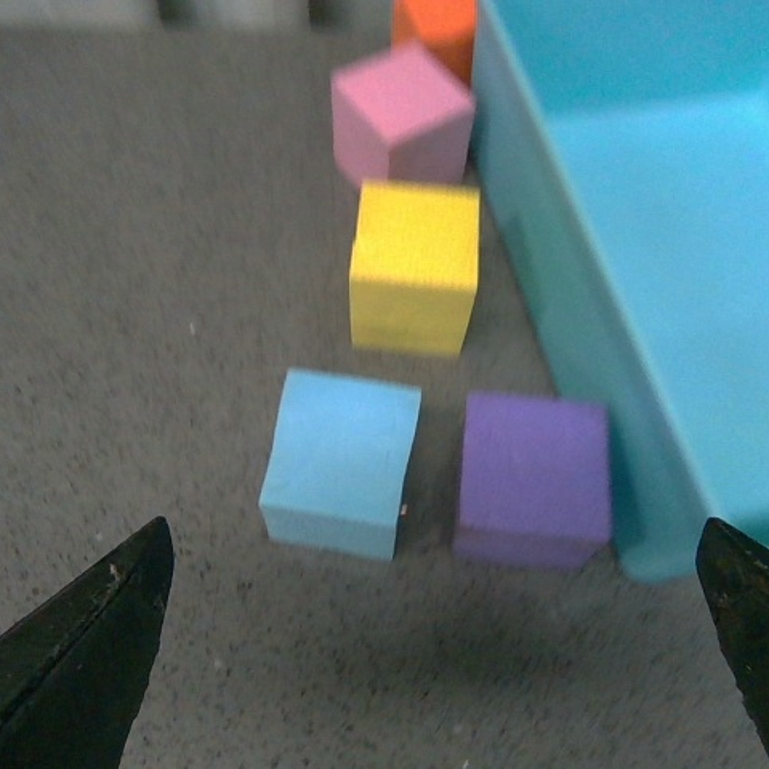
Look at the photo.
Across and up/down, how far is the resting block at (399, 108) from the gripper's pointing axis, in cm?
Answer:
1 right, 3 up
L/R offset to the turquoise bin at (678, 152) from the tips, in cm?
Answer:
19 right
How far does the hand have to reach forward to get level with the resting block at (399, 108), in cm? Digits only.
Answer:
29
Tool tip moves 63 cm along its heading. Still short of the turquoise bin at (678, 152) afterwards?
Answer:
No.
